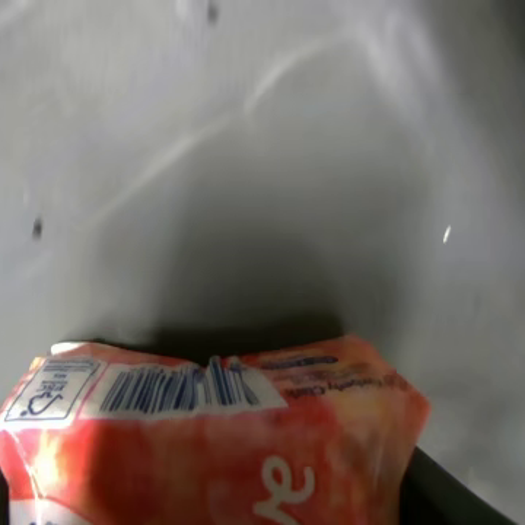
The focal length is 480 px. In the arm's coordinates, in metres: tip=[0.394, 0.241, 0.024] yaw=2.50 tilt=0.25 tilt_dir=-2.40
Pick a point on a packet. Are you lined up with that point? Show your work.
Packet: at (137, 438)
Where the gripper would land: (205, 417)
Gap right in the picture ≈ -0.010 m
Gap up in the picture ≈ 0.017 m (as if seen from straight overhead; perspective puts the point's pixel below the landing spot)
Picture right, in the arm's axes = (cos(yaw), sin(yaw)) = (cos(2.50), sin(2.50)) = (-0.801, 0.598)
Picture up, in the arm's axes = (-sin(yaw), cos(yaw)) = (-0.598, -0.801)
Move = gap right * picture right + gap up * picture up = -0.010 * (-0.801, 0.598) + 0.017 * (-0.598, -0.801) = (-0.002, -0.020) m
Target = tip + move = (0.394, 0.241) + (-0.002, -0.020) = (0.392, 0.221) m
Length of the move = sqrt((-0.002)^2 + (-0.020)^2) = 0.02010 m
Lined up (within 0.02 m)? 0.02010 >= 0.02, so no
